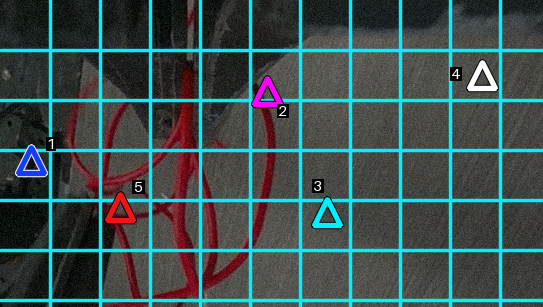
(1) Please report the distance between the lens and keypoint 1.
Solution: 46.4 cm.
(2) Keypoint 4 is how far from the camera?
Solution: 30.6 cm.
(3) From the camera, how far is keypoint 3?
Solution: 36.5 cm.
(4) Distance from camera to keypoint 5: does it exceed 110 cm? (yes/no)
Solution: No.
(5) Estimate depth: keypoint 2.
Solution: 36.0 cm.
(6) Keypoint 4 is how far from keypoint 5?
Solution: 27.6 cm.
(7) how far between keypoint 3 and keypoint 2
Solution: 8.4 cm.
